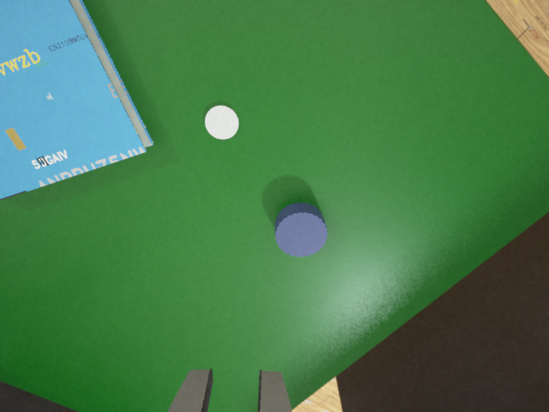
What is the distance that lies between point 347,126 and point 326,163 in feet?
0.10

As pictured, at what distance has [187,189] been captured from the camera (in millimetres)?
253

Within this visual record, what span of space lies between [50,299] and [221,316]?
0.15 m

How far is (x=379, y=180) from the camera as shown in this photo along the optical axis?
25.2 cm

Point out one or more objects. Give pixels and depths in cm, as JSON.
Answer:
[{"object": "coin", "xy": [221, 122], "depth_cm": 22.9}, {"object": "cap", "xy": [300, 229], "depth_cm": 25.1}]

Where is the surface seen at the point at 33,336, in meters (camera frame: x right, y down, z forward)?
(-0.225, 0.122, 0.318)

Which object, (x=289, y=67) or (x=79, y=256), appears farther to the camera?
(x=79, y=256)

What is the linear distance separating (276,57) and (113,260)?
20.3 centimetres

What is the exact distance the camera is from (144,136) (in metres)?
0.23

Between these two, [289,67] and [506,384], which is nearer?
[289,67]

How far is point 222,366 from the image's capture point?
1.117ft

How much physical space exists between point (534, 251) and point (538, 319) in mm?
113

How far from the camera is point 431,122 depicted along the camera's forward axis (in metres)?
0.23

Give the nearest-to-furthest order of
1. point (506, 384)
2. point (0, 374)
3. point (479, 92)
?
point (479, 92)
point (0, 374)
point (506, 384)

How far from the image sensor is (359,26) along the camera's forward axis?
0.21m

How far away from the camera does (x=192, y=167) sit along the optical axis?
0.804ft

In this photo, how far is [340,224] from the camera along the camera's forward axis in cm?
26.8

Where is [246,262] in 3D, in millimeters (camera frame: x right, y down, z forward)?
(-23, 47, 283)
